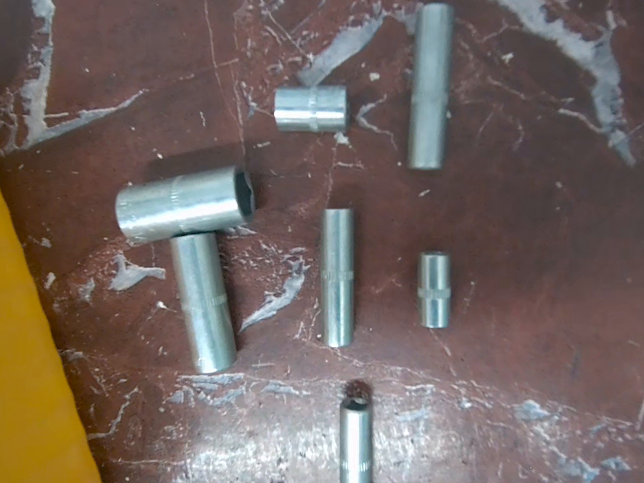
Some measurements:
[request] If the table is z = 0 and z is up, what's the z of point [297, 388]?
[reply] 0.000 metres
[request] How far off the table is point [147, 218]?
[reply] 0.019 metres
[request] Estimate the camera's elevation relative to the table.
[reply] 0.156 metres
